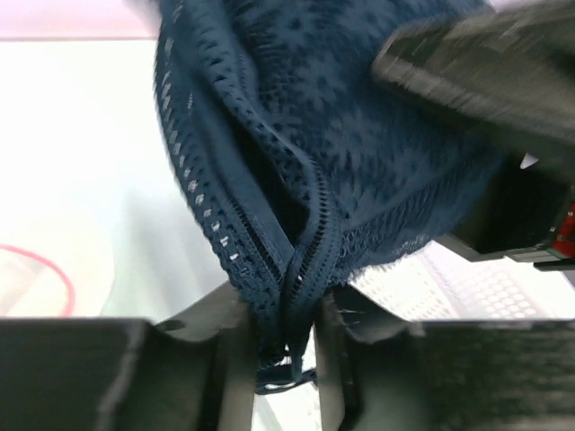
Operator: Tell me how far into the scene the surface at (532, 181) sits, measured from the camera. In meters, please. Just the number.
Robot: 0.147
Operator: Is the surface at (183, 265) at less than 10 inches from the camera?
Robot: No
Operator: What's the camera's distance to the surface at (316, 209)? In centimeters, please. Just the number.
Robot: 10.6
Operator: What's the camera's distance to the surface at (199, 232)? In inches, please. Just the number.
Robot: 17.4
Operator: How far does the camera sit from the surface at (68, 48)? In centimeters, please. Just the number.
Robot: 52.7
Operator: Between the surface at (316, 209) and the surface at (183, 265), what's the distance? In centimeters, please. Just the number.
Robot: 33.8
